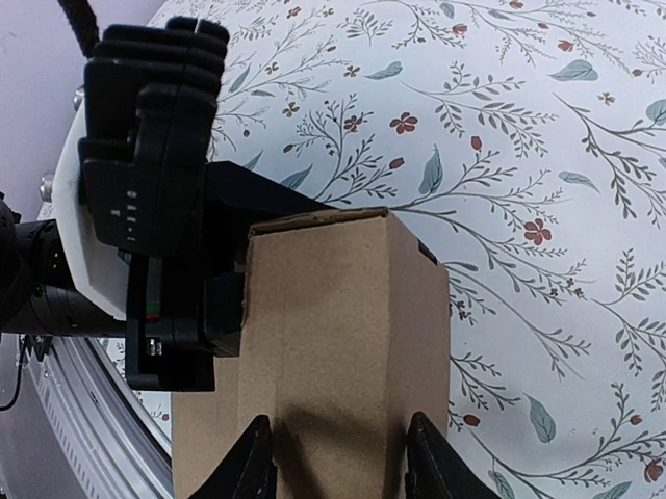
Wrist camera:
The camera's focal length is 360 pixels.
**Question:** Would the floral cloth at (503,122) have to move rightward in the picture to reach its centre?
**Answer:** no

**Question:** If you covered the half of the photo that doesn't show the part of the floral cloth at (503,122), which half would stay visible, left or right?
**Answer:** right

